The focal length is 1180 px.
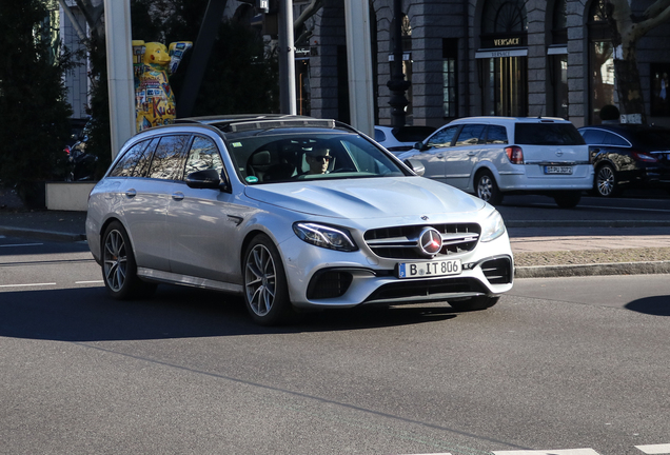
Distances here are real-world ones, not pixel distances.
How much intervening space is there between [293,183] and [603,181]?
17182mm

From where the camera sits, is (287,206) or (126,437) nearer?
(126,437)

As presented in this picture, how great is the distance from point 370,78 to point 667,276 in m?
8.37

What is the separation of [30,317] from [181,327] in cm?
148

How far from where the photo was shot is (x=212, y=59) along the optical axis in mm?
22344

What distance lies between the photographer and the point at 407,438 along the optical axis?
537 centimetres

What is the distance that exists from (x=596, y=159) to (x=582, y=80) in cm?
1384

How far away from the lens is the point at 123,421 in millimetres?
5820

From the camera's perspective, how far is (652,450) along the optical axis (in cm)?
511

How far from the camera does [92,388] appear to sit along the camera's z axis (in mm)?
6684

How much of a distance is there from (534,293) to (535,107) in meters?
31.3

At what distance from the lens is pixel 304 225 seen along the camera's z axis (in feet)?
27.5

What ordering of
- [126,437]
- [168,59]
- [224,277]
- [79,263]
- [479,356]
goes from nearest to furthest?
[126,437] → [479,356] → [224,277] → [79,263] → [168,59]

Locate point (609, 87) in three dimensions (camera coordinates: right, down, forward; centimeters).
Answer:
(903, -460, 3878)

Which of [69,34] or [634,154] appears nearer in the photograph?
[634,154]

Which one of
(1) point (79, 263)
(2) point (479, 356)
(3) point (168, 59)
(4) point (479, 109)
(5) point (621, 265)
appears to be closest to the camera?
(2) point (479, 356)

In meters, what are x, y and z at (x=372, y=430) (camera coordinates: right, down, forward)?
(0.18, 0.95, 5.55)

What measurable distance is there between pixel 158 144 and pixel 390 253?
10.7 feet

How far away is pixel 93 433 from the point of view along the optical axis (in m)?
5.60

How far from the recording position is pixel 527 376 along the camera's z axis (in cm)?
679

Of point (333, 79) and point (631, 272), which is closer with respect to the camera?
point (631, 272)

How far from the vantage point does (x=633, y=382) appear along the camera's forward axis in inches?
259

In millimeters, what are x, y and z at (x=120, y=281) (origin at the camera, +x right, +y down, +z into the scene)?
(-1959, 496, 10766)
